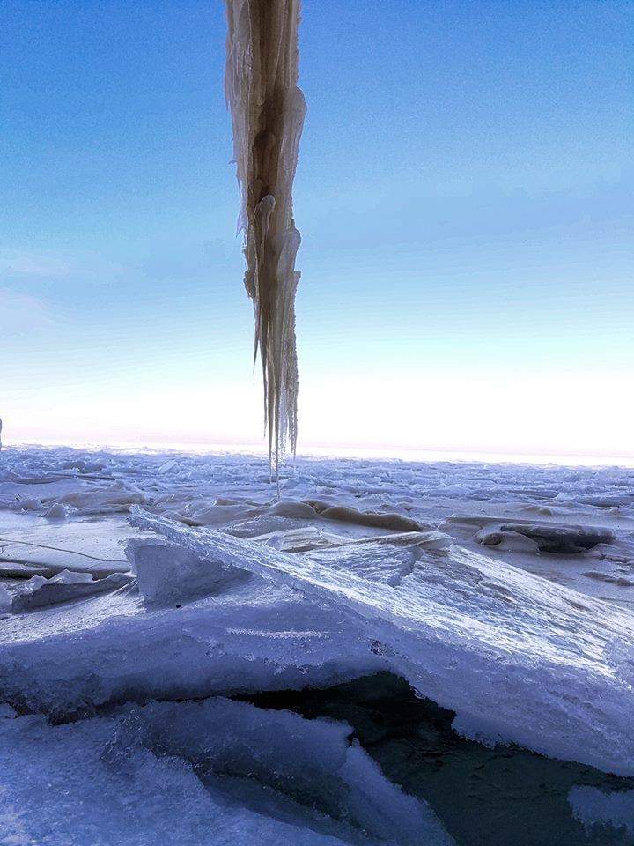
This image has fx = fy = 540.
Q: The ice chunk seen at (177, 572) is how far from the camera?
A: 5.0 ft
